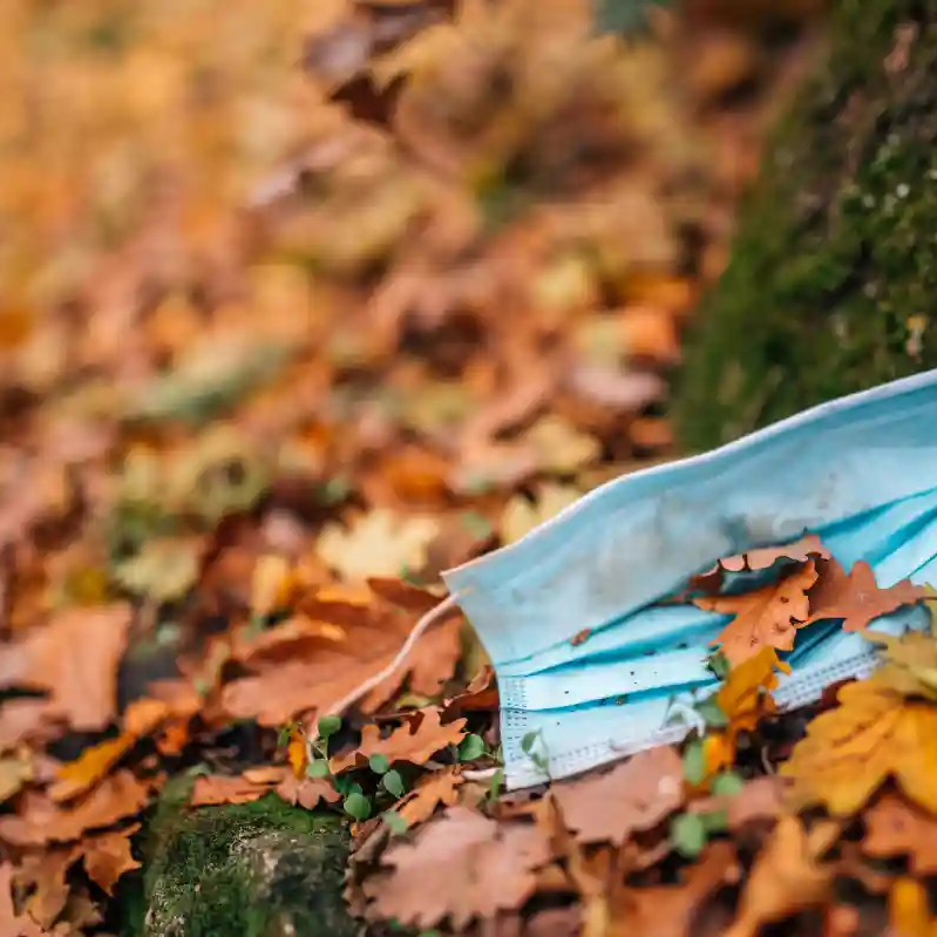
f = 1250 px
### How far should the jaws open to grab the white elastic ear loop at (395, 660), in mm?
Around 4 mm

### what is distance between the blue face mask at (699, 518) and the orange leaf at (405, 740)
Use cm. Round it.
Around 11 cm

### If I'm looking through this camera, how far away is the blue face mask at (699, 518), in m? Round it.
Around 0.39 m

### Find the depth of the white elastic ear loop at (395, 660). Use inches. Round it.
Around 16 in

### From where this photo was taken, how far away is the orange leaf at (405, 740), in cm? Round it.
Around 37 cm

